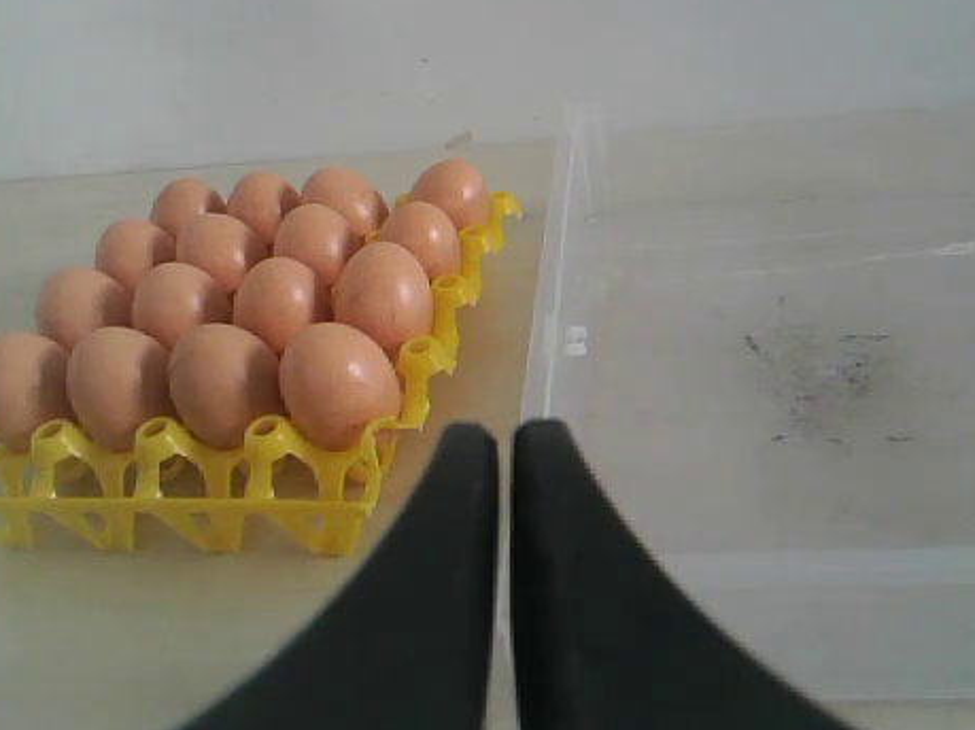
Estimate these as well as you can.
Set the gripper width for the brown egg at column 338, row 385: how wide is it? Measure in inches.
1.7 in

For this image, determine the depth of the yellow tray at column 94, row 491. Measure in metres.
0.432 m

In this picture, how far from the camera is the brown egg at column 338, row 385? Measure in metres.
0.398 m

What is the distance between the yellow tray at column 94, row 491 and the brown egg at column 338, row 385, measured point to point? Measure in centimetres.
12.0 cm

